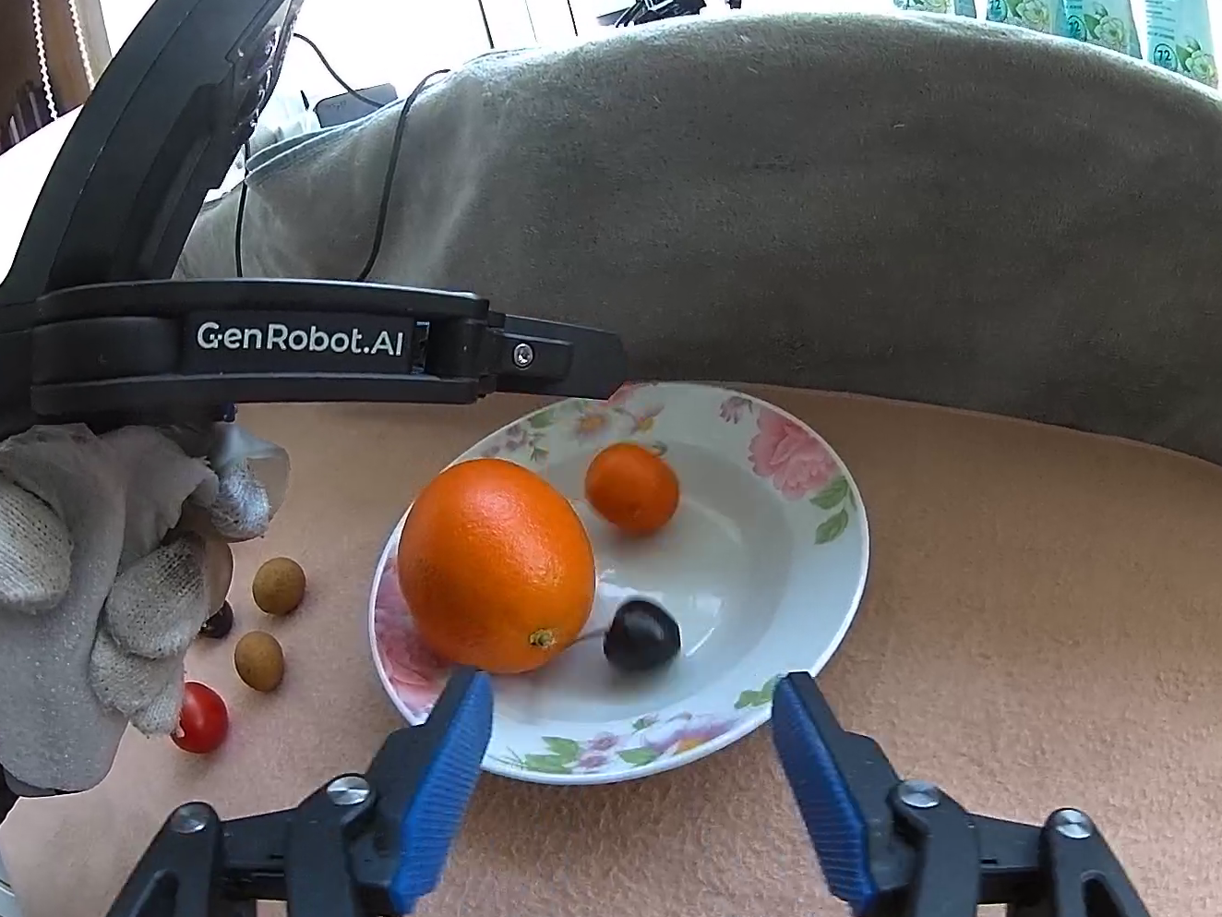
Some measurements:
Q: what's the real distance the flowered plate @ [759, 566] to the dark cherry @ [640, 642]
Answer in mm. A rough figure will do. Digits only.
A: 53
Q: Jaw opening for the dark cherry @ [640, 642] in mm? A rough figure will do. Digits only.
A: 22
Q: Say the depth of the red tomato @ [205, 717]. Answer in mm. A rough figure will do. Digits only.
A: 189
